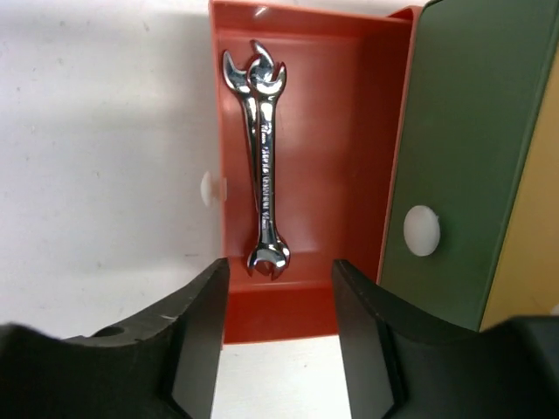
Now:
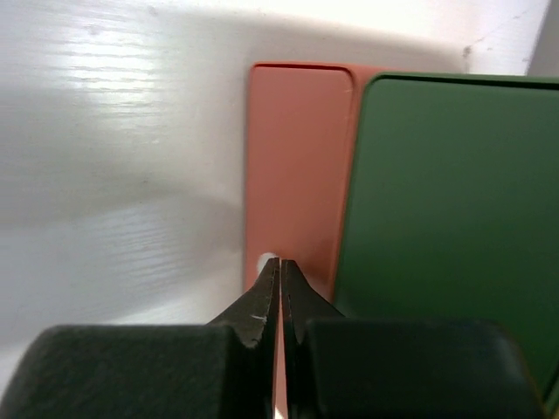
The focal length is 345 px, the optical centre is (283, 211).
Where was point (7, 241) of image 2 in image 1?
[196, 141]
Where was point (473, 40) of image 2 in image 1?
out of view
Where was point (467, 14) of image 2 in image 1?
out of view
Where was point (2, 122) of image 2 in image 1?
[206, 68]
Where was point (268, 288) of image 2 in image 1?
on the gripper
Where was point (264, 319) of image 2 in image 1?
on the gripper
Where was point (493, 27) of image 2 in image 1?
out of view
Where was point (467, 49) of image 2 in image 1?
out of view
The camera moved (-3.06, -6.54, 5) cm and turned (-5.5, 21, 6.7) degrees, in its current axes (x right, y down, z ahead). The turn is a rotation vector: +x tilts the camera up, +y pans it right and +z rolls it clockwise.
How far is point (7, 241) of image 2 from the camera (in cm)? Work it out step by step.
Same point in image 1: (196, 141)
Lens distortion: small
With the camera's turn undone = (196, 141) rotated by (5.5, -21, -6.7) degrees = (23, 110)
Parallax in y = 110 - 241 = -131 px
Pixels from centre = 110 - 211 = -101 px
Depth = (focal length * move down - pixels from centre * move ahead) / parallax = (345 * (-6.54) - (-101) * 5) / (-131) = (-2256.3 - (-505)) / (-131) = -1751.3 / (-131) = 13.4 cm
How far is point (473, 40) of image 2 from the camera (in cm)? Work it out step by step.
Same point in image 1: out of view, so can't triangulate
Depth: about 25.0 cm
